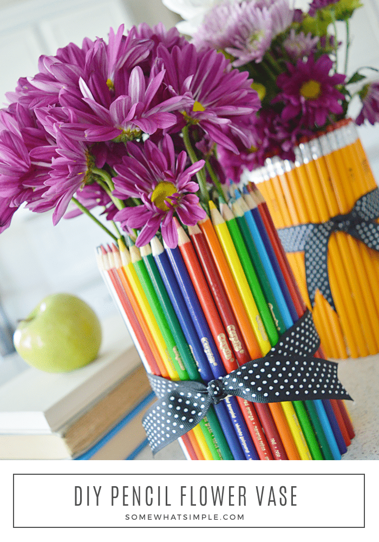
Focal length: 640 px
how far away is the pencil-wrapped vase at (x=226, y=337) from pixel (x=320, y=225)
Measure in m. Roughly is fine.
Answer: Around 0.15 m
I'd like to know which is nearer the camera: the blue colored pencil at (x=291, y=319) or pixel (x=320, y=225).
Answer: The blue colored pencil at (x=291, y=319)
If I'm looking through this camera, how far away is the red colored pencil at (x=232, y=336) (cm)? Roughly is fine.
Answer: Around 34 cm
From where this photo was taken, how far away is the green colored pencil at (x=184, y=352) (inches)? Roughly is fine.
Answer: Around 14 in
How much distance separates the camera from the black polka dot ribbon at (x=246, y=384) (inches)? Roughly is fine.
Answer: Around 13 in
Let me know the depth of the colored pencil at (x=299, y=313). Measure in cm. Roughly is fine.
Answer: Around 36 cm
